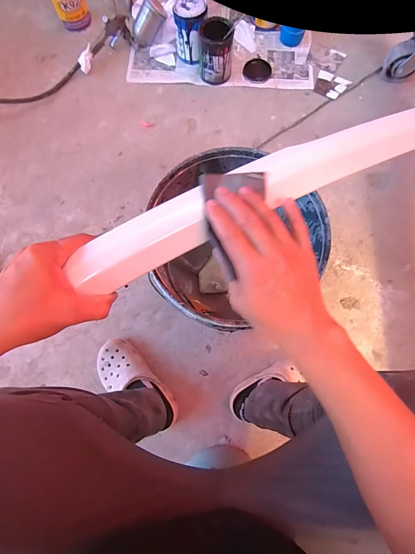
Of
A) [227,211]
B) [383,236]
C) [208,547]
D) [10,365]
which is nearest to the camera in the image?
[227,211]

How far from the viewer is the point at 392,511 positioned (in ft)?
0.689

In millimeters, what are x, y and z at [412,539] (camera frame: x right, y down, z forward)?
(153, 196, 201)

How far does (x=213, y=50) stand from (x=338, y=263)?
711 millimetres

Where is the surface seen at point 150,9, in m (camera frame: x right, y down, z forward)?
(-0.176, -0.830, 0.837)

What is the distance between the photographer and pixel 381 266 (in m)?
0.752

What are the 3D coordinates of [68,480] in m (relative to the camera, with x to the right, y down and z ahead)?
(-0.147, 0.215, 0.285)

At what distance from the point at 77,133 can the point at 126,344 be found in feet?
2.293

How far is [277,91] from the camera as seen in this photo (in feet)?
2.900

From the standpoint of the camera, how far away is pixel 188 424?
66.4 cm

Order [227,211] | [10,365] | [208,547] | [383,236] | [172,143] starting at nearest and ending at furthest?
[227,211], [208,547], [10,365], [383,236], [172,143]

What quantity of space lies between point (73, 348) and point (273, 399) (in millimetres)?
515

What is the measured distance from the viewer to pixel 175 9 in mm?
793

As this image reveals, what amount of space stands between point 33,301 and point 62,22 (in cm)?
121.0

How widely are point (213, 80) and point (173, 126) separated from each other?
0.207 metres

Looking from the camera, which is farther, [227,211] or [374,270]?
[374,270]

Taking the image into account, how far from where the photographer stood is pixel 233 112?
863 millimetres

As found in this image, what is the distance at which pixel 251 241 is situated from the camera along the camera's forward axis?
24.2 cm

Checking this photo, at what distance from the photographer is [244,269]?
0.245 m

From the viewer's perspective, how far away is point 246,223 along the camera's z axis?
246mm

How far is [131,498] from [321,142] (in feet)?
1.513

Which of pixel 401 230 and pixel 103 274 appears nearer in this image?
pixel 103 274

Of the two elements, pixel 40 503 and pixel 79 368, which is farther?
pixel 79 368
